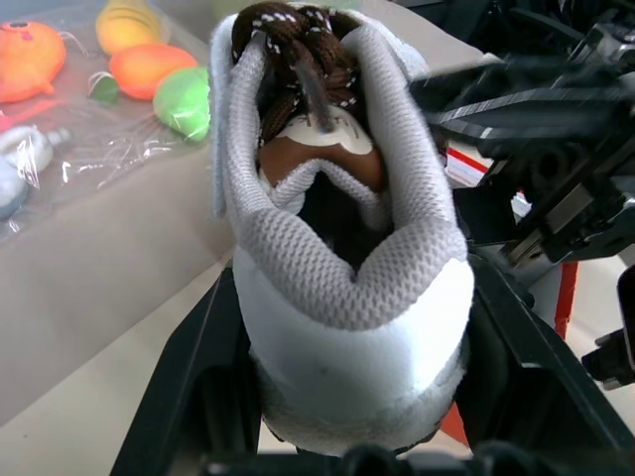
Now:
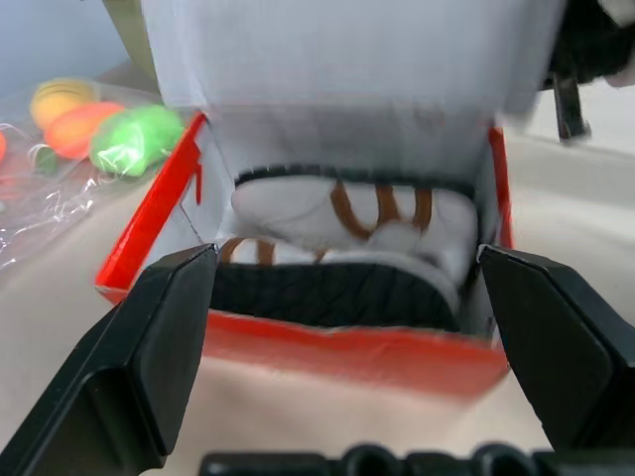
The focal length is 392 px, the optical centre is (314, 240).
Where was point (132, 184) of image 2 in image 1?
[190, 148]
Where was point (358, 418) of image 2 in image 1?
hidden
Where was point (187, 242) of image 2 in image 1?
hidden
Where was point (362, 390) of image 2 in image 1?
hidden
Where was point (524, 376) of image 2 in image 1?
on the gripper
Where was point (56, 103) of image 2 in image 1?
[125, 30]
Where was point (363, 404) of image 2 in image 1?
hidden
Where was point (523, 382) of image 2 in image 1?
on the gripper
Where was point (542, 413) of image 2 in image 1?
on the gripper
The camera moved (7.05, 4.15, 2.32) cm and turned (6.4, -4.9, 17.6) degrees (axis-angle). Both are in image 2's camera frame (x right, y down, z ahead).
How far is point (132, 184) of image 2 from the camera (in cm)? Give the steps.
In image 1: (190, 148)
Lens distortion: small
Corrected for the turn = (190, 148) rotated by (-6.4, 4.9, -17.6) degrees = (213, 229)
Parallax in x = 213 - 132 = 81 px
Pixels from centre = 213 - 314 = -101 px
Depth = (focal length * move right - pixels from centre * move ahead) / parallax = (392 * 7.05 - (-101) * 2.32) / 81 = (2763.6 - (-234.32)) / 81 = 2997.92 / 81 = 37.0 cm
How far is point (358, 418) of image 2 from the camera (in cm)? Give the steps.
In image 1: hidden, so can't triangulate
Depth by eye ~ 21.1 cm
